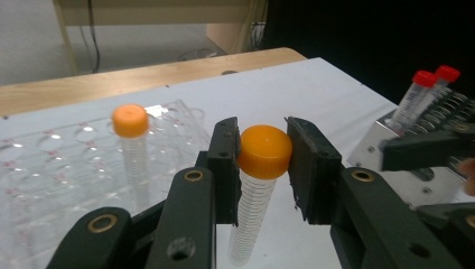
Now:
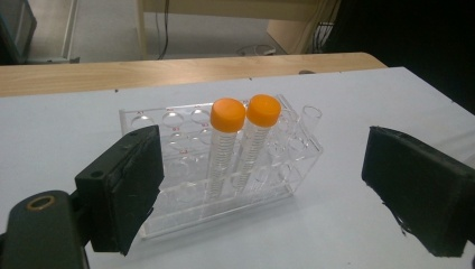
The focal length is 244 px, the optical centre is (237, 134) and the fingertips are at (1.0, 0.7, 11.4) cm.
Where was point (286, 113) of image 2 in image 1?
[184, 117]
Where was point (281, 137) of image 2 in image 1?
[179, 142]
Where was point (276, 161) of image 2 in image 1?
[171, 169]
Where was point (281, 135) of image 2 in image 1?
[179, 140]
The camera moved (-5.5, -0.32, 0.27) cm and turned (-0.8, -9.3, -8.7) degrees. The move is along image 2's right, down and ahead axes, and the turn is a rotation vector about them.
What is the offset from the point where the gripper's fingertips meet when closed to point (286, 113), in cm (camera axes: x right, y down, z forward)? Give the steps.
In image 1: (184, 117)
Lens distortion: small
Corrected for the turn = (184, 117) rotated by (0.8, 9.3, 8.7) degrees = (228, 109)
Disparity in x = 228 - 286 = -58 px
Pixels from centre = 228 - 237 = -9 px
Depth = (focal length * move right - pixels from centre * move ahead) / disparity = (244 * (-5.5) - (-9) * 0.27) / (-58) = (-1342 - (-2.43)) / (-58) = -1339.57 / (-58) = 23.1 cm
Right of the camera = (x - centre x) * depth / focal length = (286 - 237) * 23.1 / 244 = 4.6 cm
Down from the camera = (y - centre y) * depth / focal length = (113 - 134) * 23.1 / 244 = -2.0 cm
From the fingertips = (right, down, depth) - fingertips = (4.6, -2.0, 23.1) - (1.0, 0.7, 11.4) = (3.6, -2.7, 11.7) cm
Between the fingers? no
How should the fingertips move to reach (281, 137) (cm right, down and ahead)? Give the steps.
In image 1: (179, 142)
Lens distortion: small
Corrected for the turn = (179, 142) rotated by (0.8, 9.3, 8.7) degrees = (219, 133)
Disparity in x = 219 - 281 = -62 px
Pixels from centre = 219 - 237 = -18 px
Depth = (focal length * move right - pixels from centre * move ahead) / disparity = (244 * (-5.5) - (-18) * 0.27) / (-62) = (-1342 - (-4.86)) / (-62) = -1337.14 / (-62) = 21.6 cm
Right of the camera = (x - centre x) * depth / focal length = (281 - 237) * 21.6 / 244 = 3.9 cm
Down from the camera = (y - centre y) * depth / focal length = (137 - 134) * 21.6 / 244 = 0.3 cm
From the fingertips = (right, down, depth) - fingertips = (3.9, 0.3, 21.6) - (1.0, 0.7, 11.4) = (2.9, -0.4, 10.2) cm
Between the fingers? no
